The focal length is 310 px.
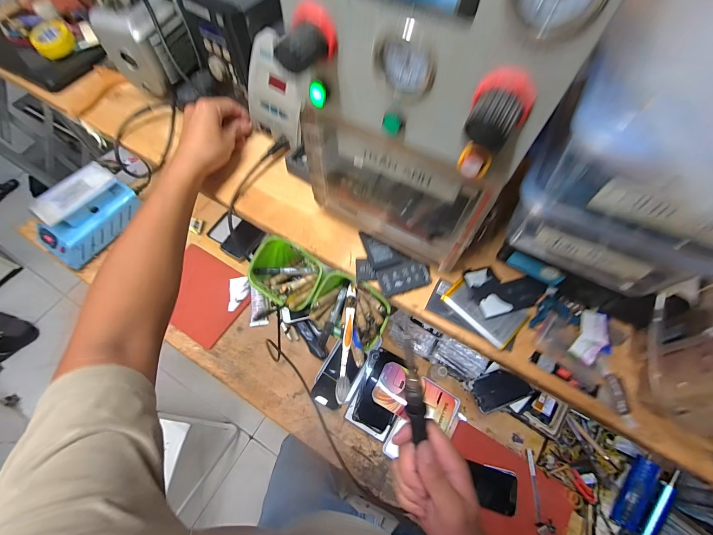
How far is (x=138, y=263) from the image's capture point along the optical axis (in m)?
0.356

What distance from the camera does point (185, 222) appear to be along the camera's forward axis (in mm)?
412

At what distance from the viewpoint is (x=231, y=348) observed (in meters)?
0.737

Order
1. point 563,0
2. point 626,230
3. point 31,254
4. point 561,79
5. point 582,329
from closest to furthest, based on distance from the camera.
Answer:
point 563,0 → point 561,79 → point 626,230 → point 582,329 → point 31,254

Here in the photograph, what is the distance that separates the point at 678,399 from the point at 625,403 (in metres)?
0.046

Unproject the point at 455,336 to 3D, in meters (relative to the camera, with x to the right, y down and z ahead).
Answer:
(0.121, 0.084, 0.384)

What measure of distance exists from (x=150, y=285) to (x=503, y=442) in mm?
713

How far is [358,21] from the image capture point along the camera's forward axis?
0.683 feet

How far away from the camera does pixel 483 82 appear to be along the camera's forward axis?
0.196m

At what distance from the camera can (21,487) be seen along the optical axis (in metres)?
0.212

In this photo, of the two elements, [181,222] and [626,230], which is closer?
[626,230]

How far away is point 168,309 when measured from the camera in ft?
1.252

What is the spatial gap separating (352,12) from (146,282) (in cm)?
33.5

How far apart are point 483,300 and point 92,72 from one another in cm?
76.7

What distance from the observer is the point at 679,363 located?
309 millimetres

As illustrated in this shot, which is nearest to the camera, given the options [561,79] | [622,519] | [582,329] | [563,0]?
[563,0]

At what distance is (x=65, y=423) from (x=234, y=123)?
417 millimetres

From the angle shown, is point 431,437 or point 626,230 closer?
point 626,230

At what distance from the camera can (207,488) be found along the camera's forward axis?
1.110 meters

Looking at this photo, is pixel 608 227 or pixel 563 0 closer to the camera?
pixel 563 0

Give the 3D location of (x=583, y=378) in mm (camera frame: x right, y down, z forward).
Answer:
(254, 124, 351)

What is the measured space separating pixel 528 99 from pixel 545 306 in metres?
0.276

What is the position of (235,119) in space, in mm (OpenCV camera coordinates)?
(-186, -227, 483)
